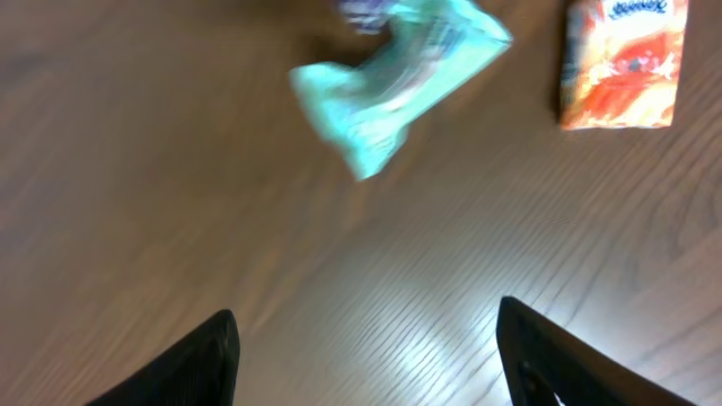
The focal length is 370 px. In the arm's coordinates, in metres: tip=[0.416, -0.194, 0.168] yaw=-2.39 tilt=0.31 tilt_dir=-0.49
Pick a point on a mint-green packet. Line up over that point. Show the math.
Mint-green packet: at (362, 102)
Going straight down, the gripper lands at: (384, 219)
Offset right in the picture: about -0.010 m
Offset up in the picture: about 0.075 m
Picture right, in the arm's axes = (cos(yaw), sin(yaw)) = (cos(-2.39), sin(-2.39)) = (-0.731, -0.683)
Picture up, in the arm's axes = (-sin(yaw), cos(yaw)) = (0.683, -0.731)
Move = offset right * picture right + offset up * picture up = -0.010 * (-0.731, -0.683) + 0.075 * (0.683, -0.731) = (0.059, -0.048) m
Goal = tip + move = (0.416, -0.194) + (0.059, -0.048) = (0.475, -0.242) m
Distance to move = sqrt(0.059^2 + (-0.048)^2) = 0.076 m
Lined up already (within 0.02 m)? 0.076 >= 0.02, so no
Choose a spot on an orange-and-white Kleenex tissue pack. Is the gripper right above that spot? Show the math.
Orange-and-white Kleenex tissue pack: at (625, 33)
Going straight down, the gripper lands at: (384, 219)
Offset right in the picture: about 0.132 m
Offset up in the picture: about 0.112 m
Picture right, in the arm's axes = (cos(yaw), sin(yaw)) = (cos(-2.39), sin(-2.39)) = (-0.731, -0.683)
Picture up, in the arm's axes = (-sin(yaw), cos(yaw)) = (0.683, -0.731)
Move = offset right * picture right + offset up * picture up = 0.132 * (-0.731, -0.683) + 0.112 * (0.683, -0.731) = (-0.020, -0.172) m
Goal = tip + move = (0.416, -0.194) + (-0.020, -0.172) = (0.396, -0.366) m
Distance to move = sqrt((-0.020)^2 + (-0.172)^2) = 0.173 m
Lined up (within 0.02 m)? 0.173 >= 0.02, so no
